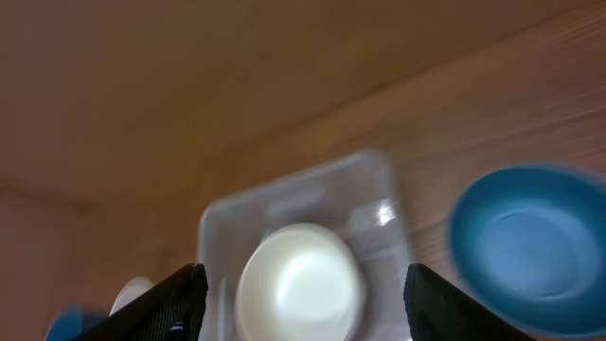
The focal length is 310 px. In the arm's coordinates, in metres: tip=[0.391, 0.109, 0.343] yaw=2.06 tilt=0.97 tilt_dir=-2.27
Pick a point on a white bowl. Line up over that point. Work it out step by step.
White bowl: at (299, 295)
Going straight down, the gripper lands at: (437, 308)
Error right in the image ≈ -0.176 m
Error up in the image ≈ 0.018 m
Image right, in the arm's axes = (cos(yaw), sin(yaw)) = (cos(2.06), sin(2.06)) = (-0.470, 0.883)
Image up, in the arm's axes = (-sin(yaw), cos(yaw)) = (-0.883, -0.470)
Move = error right × image right + error up × image up = -0.176 × (-0.470, 0.883) + 0.018 × (-0.883, -0.470) = (0.067, -0.164) m
Target = tip + move = (0.391, 0.109) + (0.067, -0.164) = (0.458, -0.055) m
Length of the move = √(0.067² + (-0.164)²) = 0.177 m
Lined up to begin with (within 0.02 m)? 0.177 ≥ 0.02, so no
